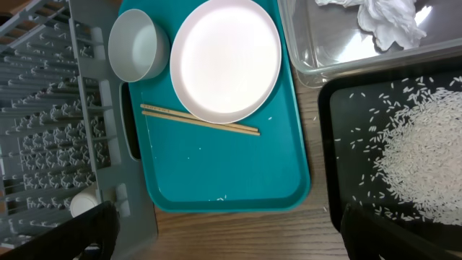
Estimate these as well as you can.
[INFO] wrist-cam gripper alignment to the napkin near (390, 17): right 15.8 cm and up 7.6 cm
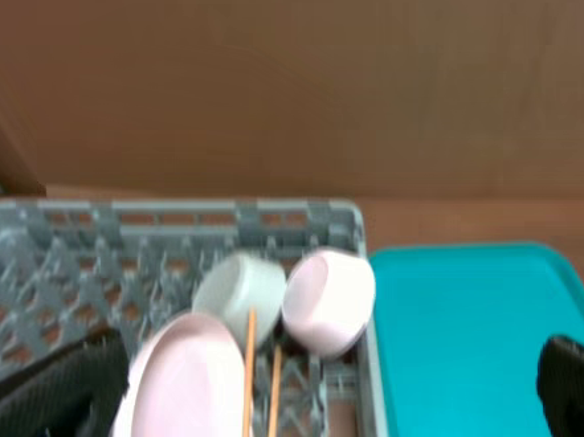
[INFO] wrist-cam gripper alignment to the plate near (182, 378): left 12.7 cm and down 21.8 cm
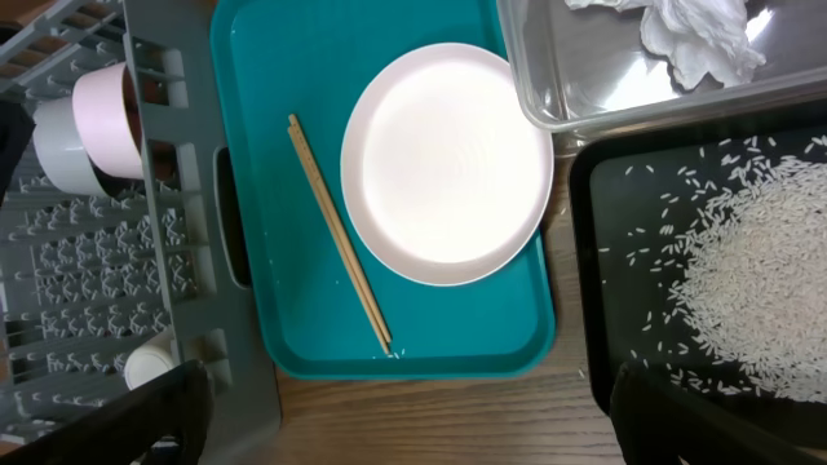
[INFO] wrist-cam gripper alignment to the white tissue near (685, 32): right 15.5 cm and up 7.6 cm
